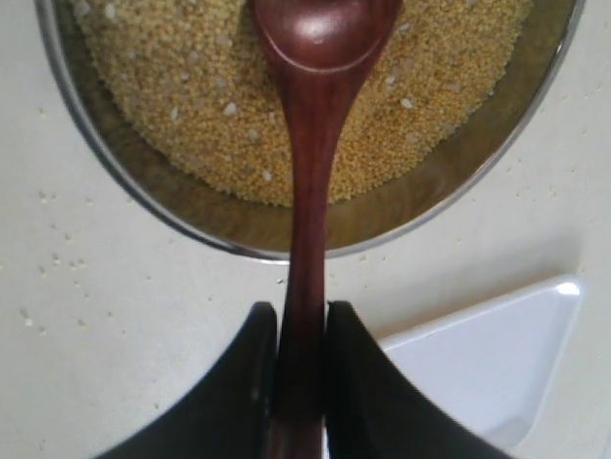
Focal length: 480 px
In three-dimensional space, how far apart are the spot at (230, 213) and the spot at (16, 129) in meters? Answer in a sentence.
They're about 0.075 m apart.
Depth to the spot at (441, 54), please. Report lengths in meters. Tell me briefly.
0.146 m, roughly.
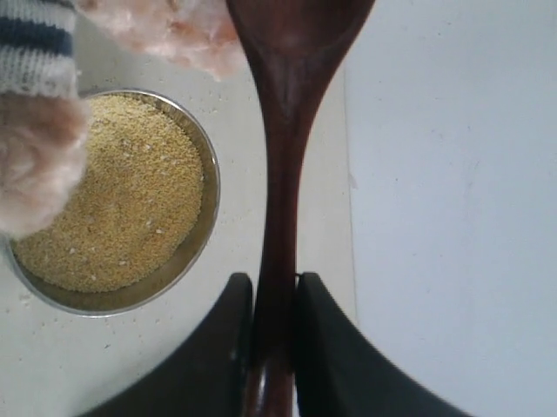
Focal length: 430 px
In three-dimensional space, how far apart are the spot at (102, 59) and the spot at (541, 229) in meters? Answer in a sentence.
They're about 0.421 m apart.
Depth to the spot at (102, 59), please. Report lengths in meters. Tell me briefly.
0.297 m, roughly.
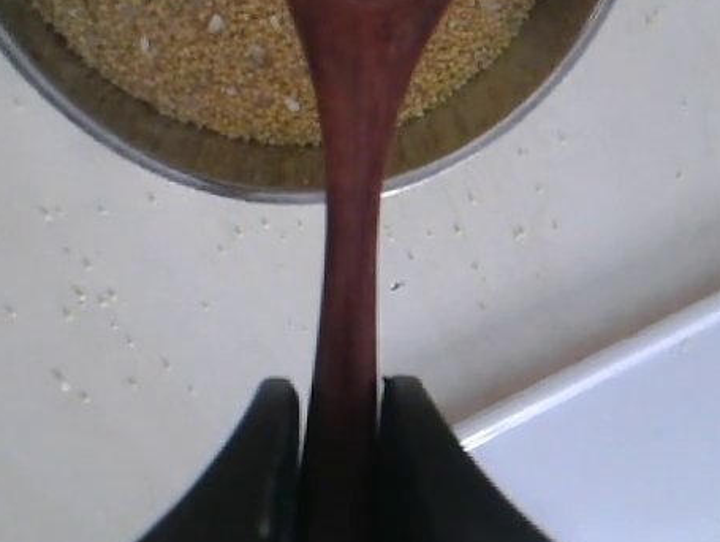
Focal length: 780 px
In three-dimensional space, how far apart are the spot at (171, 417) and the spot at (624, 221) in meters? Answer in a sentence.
They're about 0.166 m apart.
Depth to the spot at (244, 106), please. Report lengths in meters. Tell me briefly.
0.171 m, roughly.
